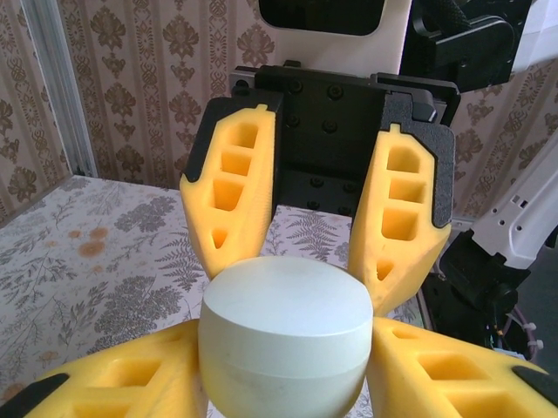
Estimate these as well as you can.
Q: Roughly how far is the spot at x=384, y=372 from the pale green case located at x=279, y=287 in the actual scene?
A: 2.8 cm
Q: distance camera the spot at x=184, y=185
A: 10.9 cm
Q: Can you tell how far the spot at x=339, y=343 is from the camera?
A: 6.2 cm
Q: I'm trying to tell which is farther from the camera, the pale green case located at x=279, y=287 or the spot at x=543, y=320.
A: The spot at x=543, y=320
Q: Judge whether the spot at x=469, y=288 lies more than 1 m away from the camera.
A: No
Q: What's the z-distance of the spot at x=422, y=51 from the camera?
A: 19.4 cm
